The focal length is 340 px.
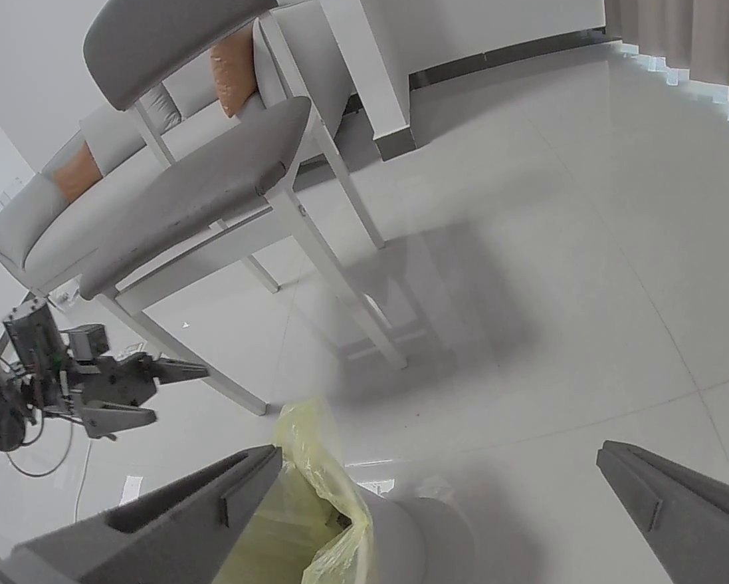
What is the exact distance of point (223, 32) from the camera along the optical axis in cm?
51.4

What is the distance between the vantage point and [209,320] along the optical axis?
106.5cm

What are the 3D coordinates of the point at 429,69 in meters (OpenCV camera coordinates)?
(0.294, -1.138, 1.544)

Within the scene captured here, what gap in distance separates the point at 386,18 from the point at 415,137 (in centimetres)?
72.0

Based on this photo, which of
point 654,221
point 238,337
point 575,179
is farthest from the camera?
point 238,337

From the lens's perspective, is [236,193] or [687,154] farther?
[687,154]

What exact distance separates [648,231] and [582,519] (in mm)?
583

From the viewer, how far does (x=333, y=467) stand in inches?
11.98

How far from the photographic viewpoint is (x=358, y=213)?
32.60 inches

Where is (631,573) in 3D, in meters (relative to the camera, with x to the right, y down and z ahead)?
(0.318, 0.371, 0.279)

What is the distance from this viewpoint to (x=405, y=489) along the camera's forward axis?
19.84 inches

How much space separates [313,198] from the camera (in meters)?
1.281

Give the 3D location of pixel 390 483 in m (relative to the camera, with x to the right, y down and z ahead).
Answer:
(0.033, 0.310, 0.522)

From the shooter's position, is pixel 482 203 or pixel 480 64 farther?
pixel 480 64

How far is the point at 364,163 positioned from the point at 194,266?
0.983 meters

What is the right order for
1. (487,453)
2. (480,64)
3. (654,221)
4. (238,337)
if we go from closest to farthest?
(487,453) → (654,221) → (238,337) → (480,64)

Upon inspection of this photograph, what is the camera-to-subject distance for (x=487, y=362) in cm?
57.4

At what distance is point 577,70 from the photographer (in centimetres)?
116.4

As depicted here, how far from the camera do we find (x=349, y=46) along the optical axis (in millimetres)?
949

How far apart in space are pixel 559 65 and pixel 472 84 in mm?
440

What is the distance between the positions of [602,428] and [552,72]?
5.097 ft

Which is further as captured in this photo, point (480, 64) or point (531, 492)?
point (480, 64)

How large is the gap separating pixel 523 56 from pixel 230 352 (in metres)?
1.852
